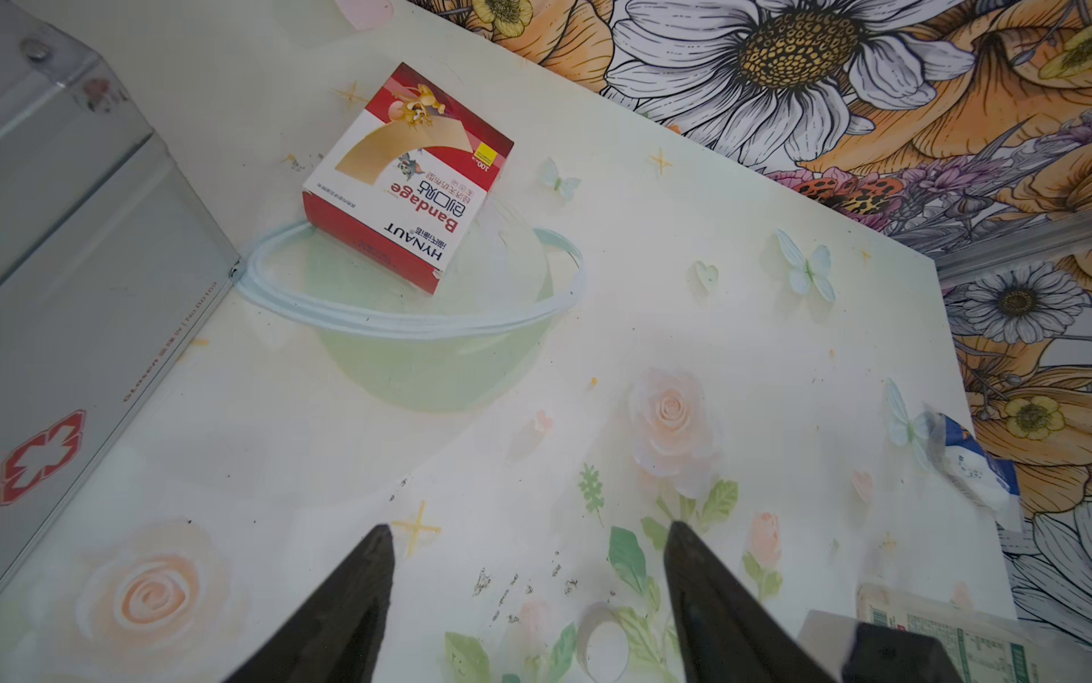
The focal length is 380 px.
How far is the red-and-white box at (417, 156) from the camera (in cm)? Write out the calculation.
Physical size ≈ 13.6 cm
Opposite edges: (361, 252), (451, 98)
Size in pixels = sqrt((451 - 361)^2 + (252 - 98)^2) = 178 px
Depth = focal length * physical size / size in pixels = 380 * 13.6 / 178 = 29.0 cm
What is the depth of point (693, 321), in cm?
41.2
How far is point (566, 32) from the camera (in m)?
0.383
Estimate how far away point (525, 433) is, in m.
0.311
